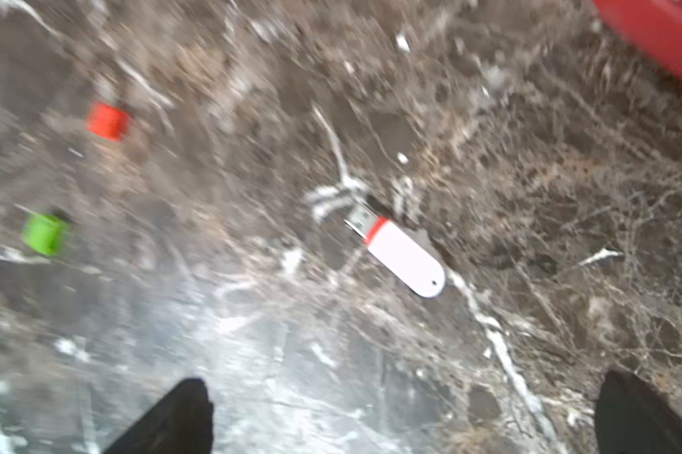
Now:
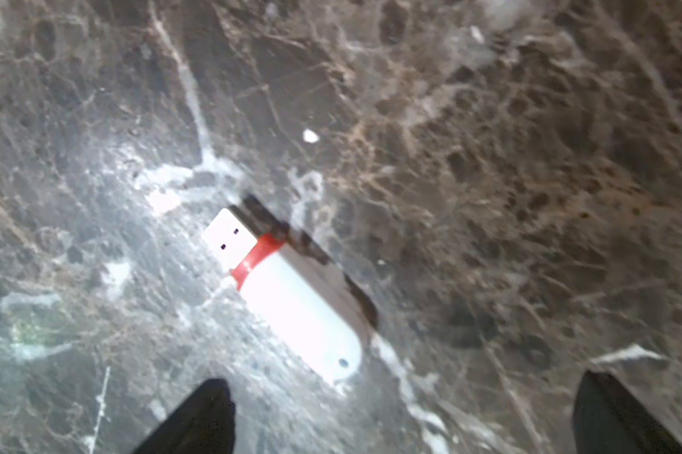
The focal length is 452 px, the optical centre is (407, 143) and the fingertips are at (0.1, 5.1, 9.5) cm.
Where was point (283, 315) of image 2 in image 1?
[395, 258]
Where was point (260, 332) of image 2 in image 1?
[380, 281]
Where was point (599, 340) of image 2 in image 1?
[581, 249]
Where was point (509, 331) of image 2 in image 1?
[529, 253]
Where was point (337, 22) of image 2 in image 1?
[412, 97]
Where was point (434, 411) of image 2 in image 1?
[491, 315]
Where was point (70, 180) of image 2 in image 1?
[265, 206]
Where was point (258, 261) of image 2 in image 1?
[377, 230]
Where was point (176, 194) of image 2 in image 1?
[327, 203]
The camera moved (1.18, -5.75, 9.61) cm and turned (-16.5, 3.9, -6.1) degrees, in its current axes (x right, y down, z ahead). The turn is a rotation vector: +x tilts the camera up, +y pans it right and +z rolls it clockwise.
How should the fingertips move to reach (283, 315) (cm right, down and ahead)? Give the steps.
In image 1: (395, 258)
Lens distortion: small
Without the rotation = (395, 258) rotated by (16.5, -3.9, 6.1) degrees = (360, 122)
Shift in y = 122 − 315 = -193 px
Pixels from centre = 122 − 143 = -21 px
Depth = (focal length × move down − pixels from centre × move ahead) ÷ shift = (452 × (-5.75) − (-21) × 9.61) ÷ (-193) = (-2599 − (-201.81)) ÷ (-193) = -2397.19 ÷ (-193) = 12.4 cm
Right of the camera ≈ -3.4 cm
Down from the camera ≈ 4.4 cm
Offset = (right, down, depth) − fingertips = (-3.4, 4.4, 12.4) − (0.1, 5.1, 9.5) = (-3.5, -0.7, 2.9) cm
Would the fingertips close on that exact spot? no
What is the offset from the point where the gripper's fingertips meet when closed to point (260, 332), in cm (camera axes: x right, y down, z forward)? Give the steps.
In image 1: (380, 281)
Lens distortion: small
Without the rotation = (380, 281) rotated by (16.5, -3.9, 6.1) degrees = (343, 142)
Shift in y = 142 − 332 = -190 px
Pixels from centre = 142 − 143 = -1 px
Depth = (focal length × move down − pixels from centre × move ahead) ÷ shift = (452 × (-5.75) − (-1) × 9.61) ÷ (-190) = (-2599 − (-9.61)) ÷ (-190) = -2589.39 ÷ (-190) = 13.6 cm
Right of the camera ≈ -4.4 cm
Down from the camera ≈ 5.3 cm
Offset = (right, down, depth) − fingertips = (-4.4, 5.3, 13.6) − (0.1, 5.1, 9.5) = (-4.5, 0.2, 4.1) cm
Would the fingertips close on that exact spot? no
